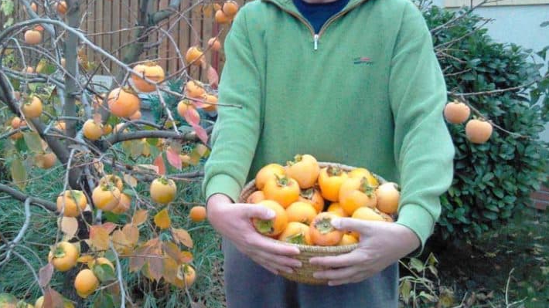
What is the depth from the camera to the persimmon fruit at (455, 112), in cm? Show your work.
Opposite edges: (443, 112), (470, 112)
Physical size across the view ~ 9.2 cm
Apparent size = 470 - 443 = 27 px
Focal length ~ 600 px
Distance from the camera = focal length * physical size / apparent size = 600 * 9.2 / 27 = 204.4 cm
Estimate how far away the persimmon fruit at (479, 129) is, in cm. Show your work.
Opposite edges: (465, 131), (493, 131)
Physical size across the view ~ 9.6 cm
Apparent size = 493 - 465 = 28 px
Distance from the camera = focal length * physical size / apparent size = 600 * 9.6 / 28 = 205.7 cm
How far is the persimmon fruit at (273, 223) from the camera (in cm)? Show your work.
Opposite edges: (270, 200), (270, 237)
Physical size across the view ~ 8.2 cm
Apparent size = 237 - 200 = 37 px
Distance from the camera = focal length * physical size / apparent size = 600 * 8.2 / 37 = 133.0 cm
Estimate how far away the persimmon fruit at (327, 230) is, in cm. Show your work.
Opposite edges: (326, 212), (326, 246)
Physical size across the view ~ 7.3 cm
Apparent size = 246 - 212 = 34 px
Distance from the camera = focal length * physical size / apparent size = 600 * 7.3 / 34 = 128.8 cm
